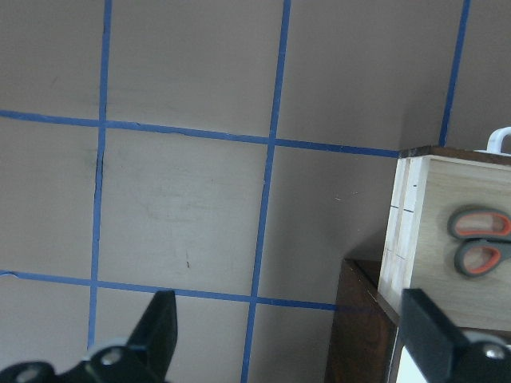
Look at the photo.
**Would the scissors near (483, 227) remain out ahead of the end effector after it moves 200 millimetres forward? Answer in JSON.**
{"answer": true}

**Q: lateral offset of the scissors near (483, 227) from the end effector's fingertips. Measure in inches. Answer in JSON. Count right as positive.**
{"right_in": 9.4}

